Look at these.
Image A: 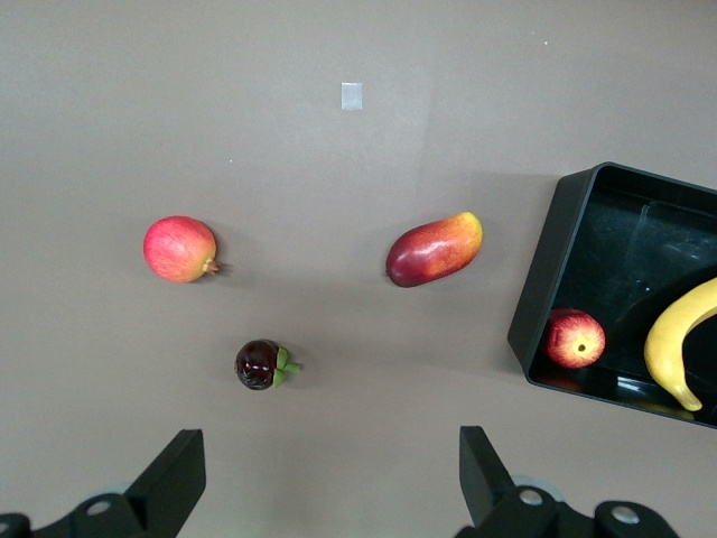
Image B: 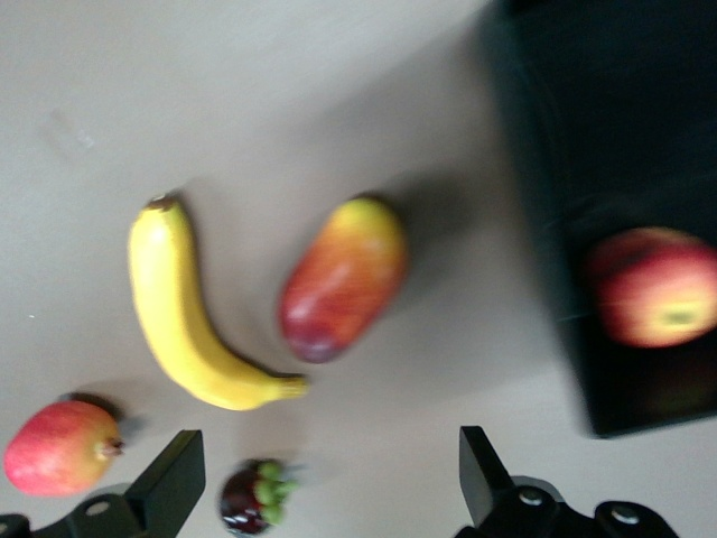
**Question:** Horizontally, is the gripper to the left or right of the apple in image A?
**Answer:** Left

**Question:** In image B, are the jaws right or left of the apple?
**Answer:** Left

